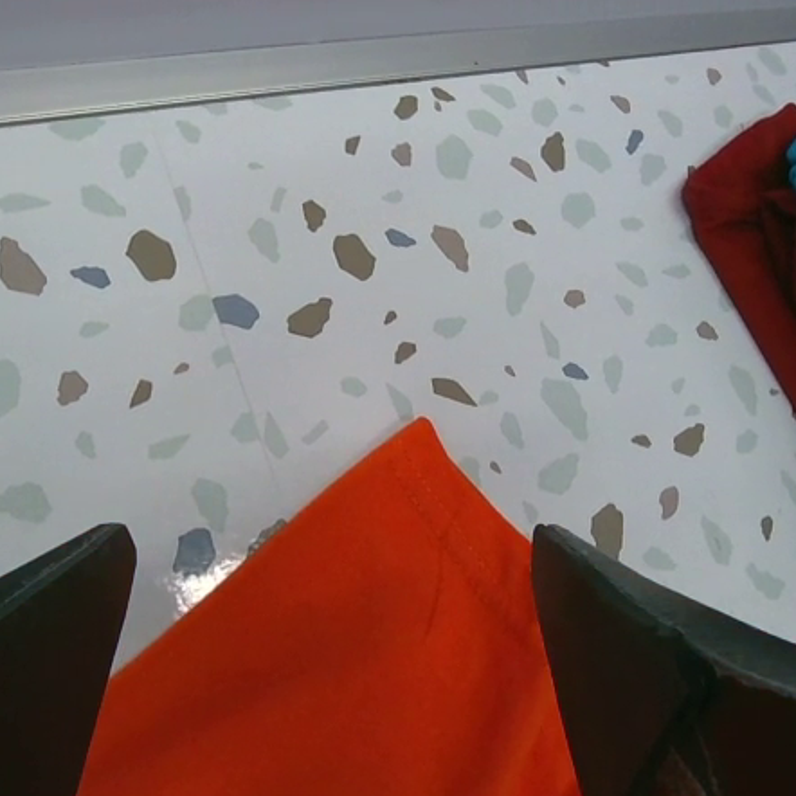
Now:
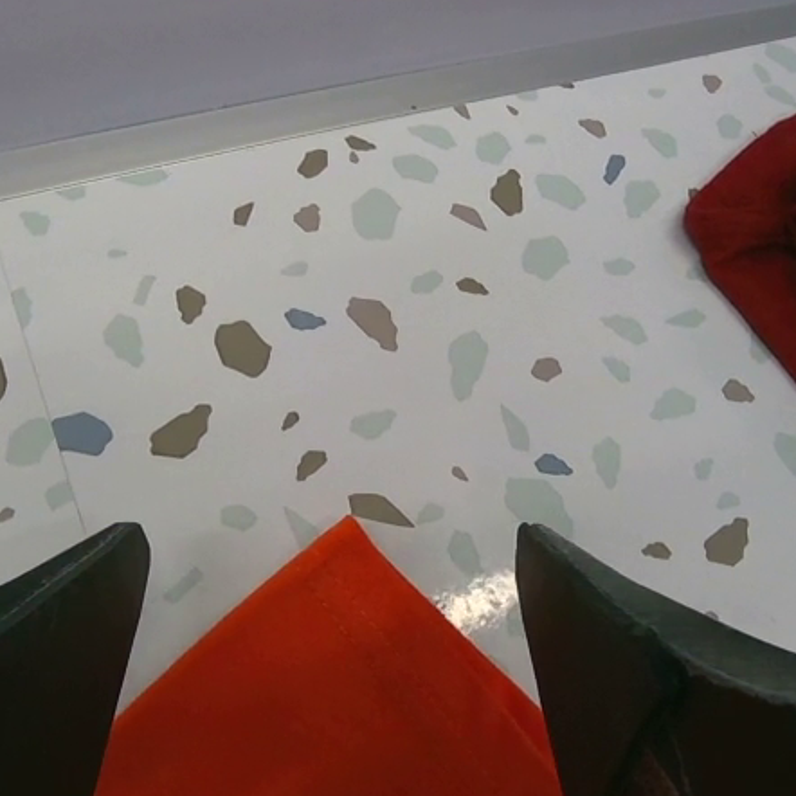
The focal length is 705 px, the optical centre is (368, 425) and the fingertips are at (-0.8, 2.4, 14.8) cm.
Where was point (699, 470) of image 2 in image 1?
[675, 386]
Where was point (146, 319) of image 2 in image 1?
[281, 224]
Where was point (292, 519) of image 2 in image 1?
[392, 392]
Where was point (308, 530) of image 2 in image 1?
[403, 402]
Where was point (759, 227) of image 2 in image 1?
[737, 206]
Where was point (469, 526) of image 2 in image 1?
[514, 410]
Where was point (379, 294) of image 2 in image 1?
[455, 224]
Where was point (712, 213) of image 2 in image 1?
[704, 189]
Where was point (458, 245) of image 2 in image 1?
[515, 192]
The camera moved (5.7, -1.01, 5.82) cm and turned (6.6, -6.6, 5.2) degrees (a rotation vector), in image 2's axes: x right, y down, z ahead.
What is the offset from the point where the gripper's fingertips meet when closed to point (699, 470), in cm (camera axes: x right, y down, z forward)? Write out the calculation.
In image 1: (675, 386)
Lens distortion: small
Corrected for the turn = (675, 386) rotated by (-6.6, 6.6, -5.2) degrees = (775, 434)
Parallax in x = 775 - 699 = 76 px
Pixels from centre = 775 - 368 = 407 px
Depth = (focal length * move right - pixels from centre * move ahead) / parallax = (705 * 5.7 - 407 * 5.82) / 76 = (4018.5 - 2368.74) / 76 = 1649.76 / 76 = 21.7 cm
Right of the camera = (x - centre x) * depth / focal length = (699 - 368) * 21.7 / 705 = 10.2 cm
Down from the camera = (y - centre y) * depth / focal length = (470 - 425) * 21.7 / 705 = 1.4 cm
From the fingertips = (right, down, depth) - fingertips = (10.2, 1.4, 21.7) - (-0.8, 2.4, 14.8) = (11.0, -1.0, 6.9) cm
If I closed now, would that point be between the fingertips? no
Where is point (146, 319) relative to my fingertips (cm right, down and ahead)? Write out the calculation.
In image 1: (281, 224)
Lens distortion: small
Corrected for the turn = (281, 224) rotated by (-6.6, 6.6, -5.2) degrees = (350, 315)
Parallax in x = 350 - 146 = 204 px
Pixels from centre = 350 - 368 = -18 px
Depth = (focal length * move right - pixels from centre * move ahead) / parallax = (705 * 5.7 - (-18) * 5.82) / 204 = (4018.5 - (-104.76)) / 204 = 4123.26 / 204 = 20.2 cm
Right of the camera = (x - centre x) * depth / focal length = (146 - 368) * 20.2 / 705 = -6.4 cm
Down from the camera = (y - centre y) * depth / focal length = (319 - 425) * 20.2 / 705 = -3.0 cm
From the fingertips = (right, down, depth) - fingertips = (-6.4, -3.0, 20.2) - (-0.8, 2.4, 14.8) = (-5.6, -5.4, 5.4) cm
If I closed now, would that point be between the fingertips? no
